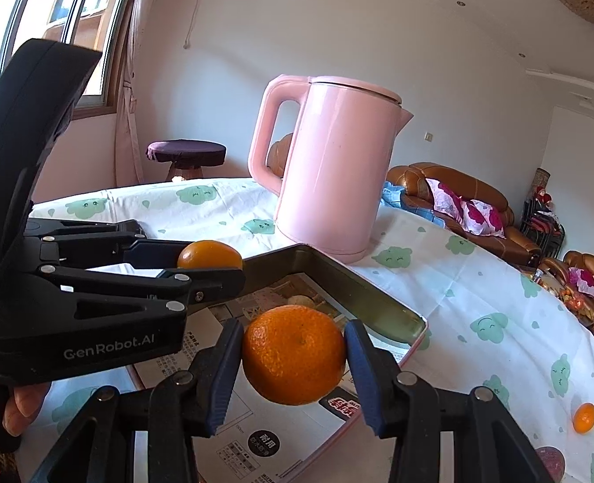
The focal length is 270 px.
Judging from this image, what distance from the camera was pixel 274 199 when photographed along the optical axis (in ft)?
1.532

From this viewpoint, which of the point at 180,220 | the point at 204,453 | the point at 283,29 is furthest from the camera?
the point at 283,29

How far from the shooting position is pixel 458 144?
260.3 cm

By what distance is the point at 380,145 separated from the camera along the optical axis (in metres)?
0.297

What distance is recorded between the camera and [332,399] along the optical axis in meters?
0.165

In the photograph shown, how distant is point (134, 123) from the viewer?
1.754m

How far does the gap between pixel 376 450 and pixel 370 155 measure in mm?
293

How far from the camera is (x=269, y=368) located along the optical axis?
9.4cm

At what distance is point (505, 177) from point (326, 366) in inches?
163.76

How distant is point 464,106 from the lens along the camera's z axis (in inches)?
94.31

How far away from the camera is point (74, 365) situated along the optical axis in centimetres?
5.4

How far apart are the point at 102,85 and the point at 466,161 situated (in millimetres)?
3793

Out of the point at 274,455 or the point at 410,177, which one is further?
the point at 410,177

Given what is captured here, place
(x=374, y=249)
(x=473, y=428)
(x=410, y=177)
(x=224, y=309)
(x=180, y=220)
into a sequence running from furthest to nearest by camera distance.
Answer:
(x=410, y=177) → (x=374, y=249) → (x=180, y=220) → (x=224, y=309) → (x=473, y=428)

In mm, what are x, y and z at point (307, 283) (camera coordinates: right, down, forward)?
(11, 44, 280)

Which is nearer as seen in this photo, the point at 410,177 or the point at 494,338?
the point at 494,338

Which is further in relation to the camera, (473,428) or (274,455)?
(274,455)

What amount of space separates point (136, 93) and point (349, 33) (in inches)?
78.43

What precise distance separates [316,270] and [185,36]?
2.515 metres

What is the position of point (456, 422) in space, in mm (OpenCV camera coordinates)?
(47, 52, 55)

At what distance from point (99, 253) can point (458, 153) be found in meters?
3.397

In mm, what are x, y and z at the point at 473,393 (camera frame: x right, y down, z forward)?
(55, 46, 60)

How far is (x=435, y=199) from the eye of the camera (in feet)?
7.169
